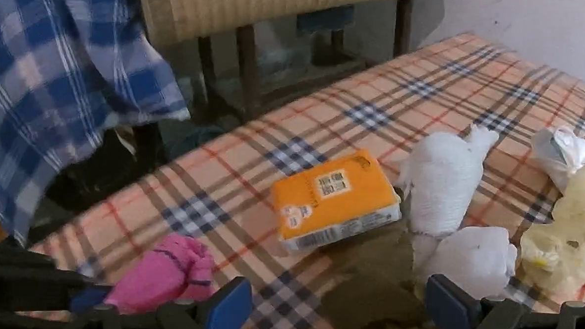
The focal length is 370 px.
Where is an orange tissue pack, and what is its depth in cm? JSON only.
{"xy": [334, 201], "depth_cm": 23.4}
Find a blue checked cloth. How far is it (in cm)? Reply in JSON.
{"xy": [39, 55], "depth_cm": 44.7}
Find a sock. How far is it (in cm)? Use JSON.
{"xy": [163, 278], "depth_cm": 16.3}
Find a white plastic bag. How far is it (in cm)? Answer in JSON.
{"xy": [565, 154], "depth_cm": 25.9}
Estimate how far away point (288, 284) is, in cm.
22.5
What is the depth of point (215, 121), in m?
1.149
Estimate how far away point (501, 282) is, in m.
0.177
